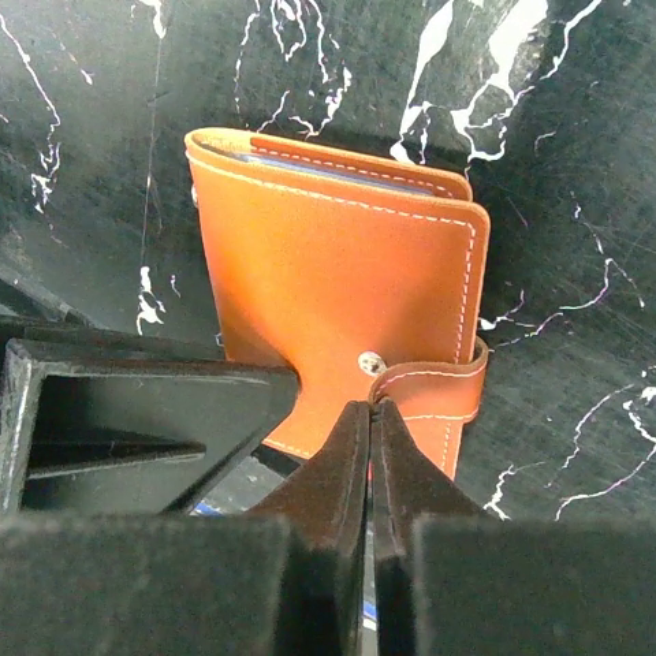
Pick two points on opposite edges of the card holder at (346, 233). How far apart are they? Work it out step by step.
Physical span ≈ 7.2 cm
Opposite edges: (211, 286), (476, 320)
Span in the image = sqrt((476 - 211)^2 + (320 - 286)^2) = 267 px
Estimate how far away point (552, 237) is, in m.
0.14
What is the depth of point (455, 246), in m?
0.13
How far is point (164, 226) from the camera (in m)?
0.18
